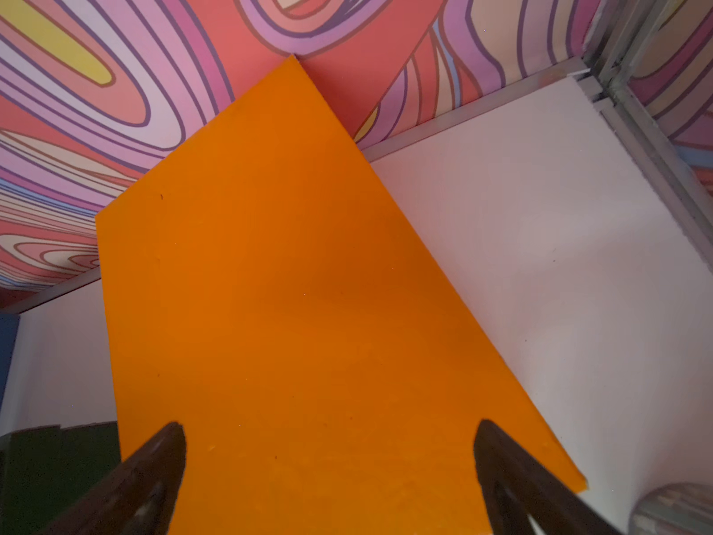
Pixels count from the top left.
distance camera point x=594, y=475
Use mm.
approximately 225 mm

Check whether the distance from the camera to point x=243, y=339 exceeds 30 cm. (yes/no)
no

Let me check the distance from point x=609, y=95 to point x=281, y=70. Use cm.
approximately 32.6 cm

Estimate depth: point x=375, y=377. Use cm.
approximately 17.2 cm

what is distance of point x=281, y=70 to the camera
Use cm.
approximately 26.6 cm

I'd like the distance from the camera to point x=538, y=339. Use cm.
approximately 25.8 cm

